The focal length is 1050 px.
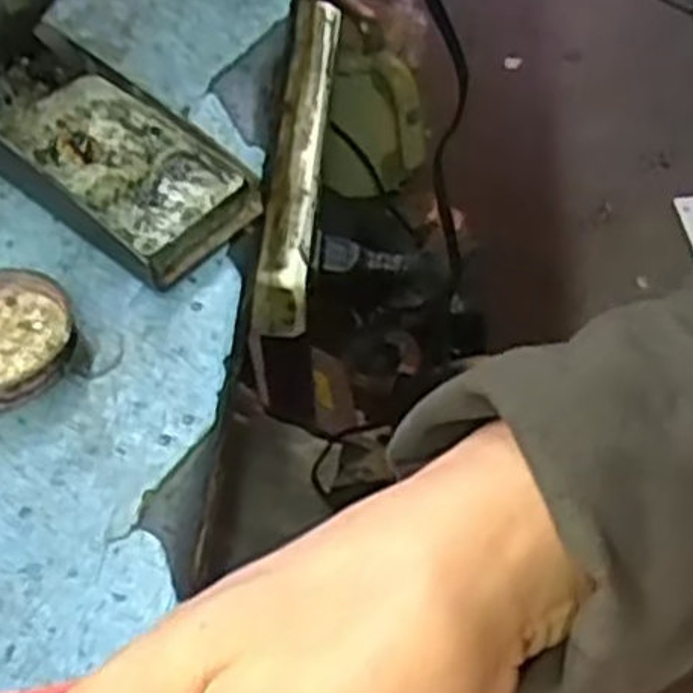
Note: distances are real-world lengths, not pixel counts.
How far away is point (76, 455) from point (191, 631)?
20.0cm

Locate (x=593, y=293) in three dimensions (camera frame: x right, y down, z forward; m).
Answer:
(0.349, -0.075, 1.463)

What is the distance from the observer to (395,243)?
1607 millimetres

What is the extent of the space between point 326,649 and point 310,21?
46.6cm

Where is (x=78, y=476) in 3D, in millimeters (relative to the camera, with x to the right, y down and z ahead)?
(-103, 50, 410)

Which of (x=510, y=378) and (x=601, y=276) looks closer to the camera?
(x=510, y=378)

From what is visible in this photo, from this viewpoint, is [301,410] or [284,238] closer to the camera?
[284,238]

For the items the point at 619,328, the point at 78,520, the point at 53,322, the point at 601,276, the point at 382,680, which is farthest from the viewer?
the point at 601,276

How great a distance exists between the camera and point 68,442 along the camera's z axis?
0.420 meters

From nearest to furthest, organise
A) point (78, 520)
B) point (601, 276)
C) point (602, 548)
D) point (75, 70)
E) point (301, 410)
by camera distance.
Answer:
point (602, 548), point (78, 520), point (75, 70), point (301, 410), point (601, 276)

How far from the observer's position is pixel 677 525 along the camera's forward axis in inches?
10.38

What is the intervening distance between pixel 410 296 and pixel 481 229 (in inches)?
9.22

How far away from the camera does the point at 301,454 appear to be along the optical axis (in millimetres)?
1024

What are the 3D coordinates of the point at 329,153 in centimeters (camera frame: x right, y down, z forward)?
(-2.5, -29.2, 157.1)

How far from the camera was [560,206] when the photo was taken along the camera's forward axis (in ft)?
5.219

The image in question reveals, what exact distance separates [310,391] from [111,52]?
656mm

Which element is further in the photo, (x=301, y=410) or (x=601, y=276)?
(x=601, y=276)

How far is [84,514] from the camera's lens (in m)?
0.401

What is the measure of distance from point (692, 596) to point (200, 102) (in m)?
0.362

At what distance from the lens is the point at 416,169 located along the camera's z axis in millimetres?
1544

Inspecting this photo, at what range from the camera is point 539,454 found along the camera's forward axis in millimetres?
251

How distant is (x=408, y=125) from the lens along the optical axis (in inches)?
59.41
